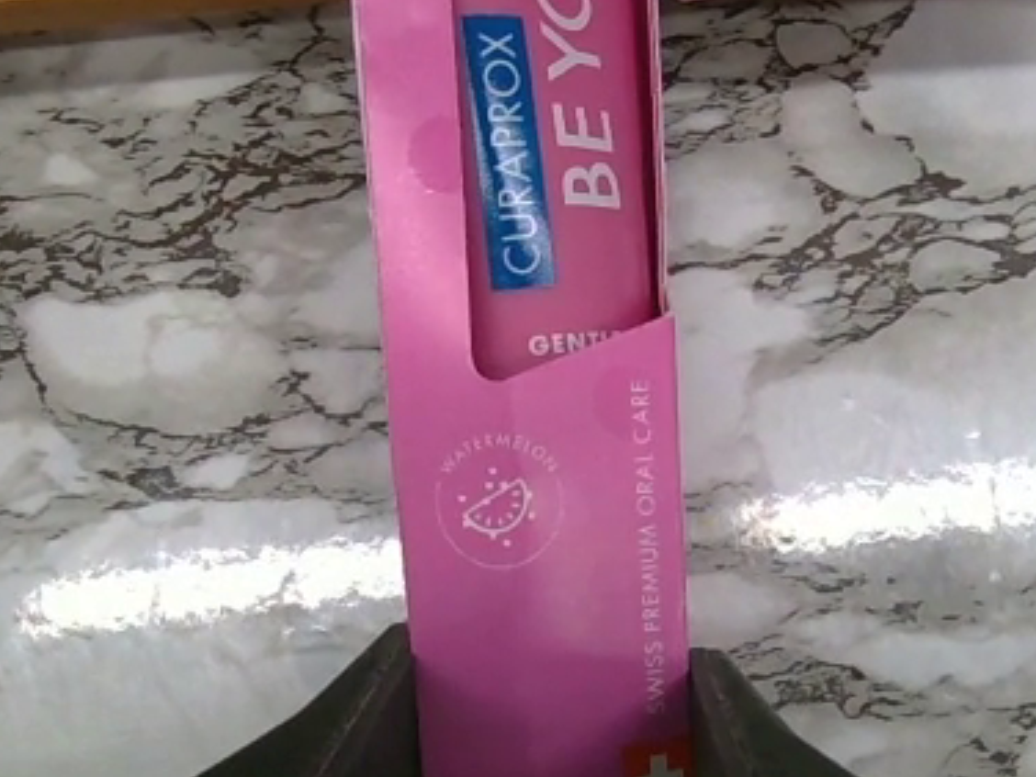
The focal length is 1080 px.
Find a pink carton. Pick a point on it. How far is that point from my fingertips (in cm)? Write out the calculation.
Where the fingertips would meet: at (569, 675), depth ≈ 14.9 cm
Pink carton: at (527, 282), depth ≈ 12.7 cm
Ahead = object depth - fingertip depth = 12.7 - 14.9 = -2.2 cm
Right of the fingertips ≈ -0.4 cm
Down from the fingertips ≈ -4.9 cm
Straight-line distance = sqrt(ahead^2 + right^2 + down^2) = sqrt((-2.2)^2 + (-0.4)^2 + (-4.9)^2) = 5.4 cm
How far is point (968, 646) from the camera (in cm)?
17.4
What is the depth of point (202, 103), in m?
0.17
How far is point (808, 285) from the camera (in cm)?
17.6
